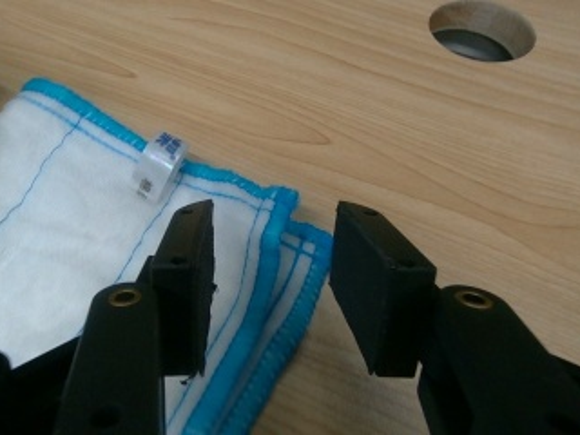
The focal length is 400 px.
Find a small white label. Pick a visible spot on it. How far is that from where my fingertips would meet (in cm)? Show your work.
Where the fingertips would meet: pixel (266, 240), depth ≈ 11.2 cm
Small white label: pixel (162, 158), depth ≈ 13.6 cm
Ahead = object depth − fingertip depth = 13.6 − 11.2 = 2.4 cm
Right of the fingertips ≈ -3.4 cm
Down from the fingertips ≈ -2.7 cm
Distance = √(ahead² + right² + down²) = √(2.4² + (-3.4)² + (-2.7)²) = 5.0 cm
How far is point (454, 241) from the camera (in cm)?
13.9
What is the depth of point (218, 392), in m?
0.113
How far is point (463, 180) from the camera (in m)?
0.152
